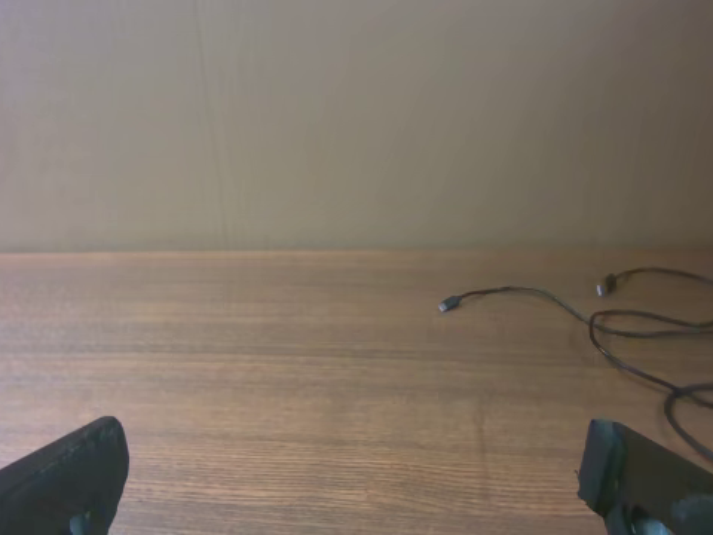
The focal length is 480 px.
Question: Which lies at a shorter distance from the camera: the plain wall seen at 339,119 or the spot at pixel 684,489?
A: the spot at pixel 684,489
B: the plain wall seen at 339,119
Answer: A

Question: The spot at pixel 700,344 further away than the spot at pixel 346,190?
A: Yes
B: No
Answer: B

Question: What's farther from the viewpoint: the spot at pixel 222,118 or the spot at pixel 236,424?
A: the spot at pixel 236,424
B: the spot at pixel 222,118
Answer: B

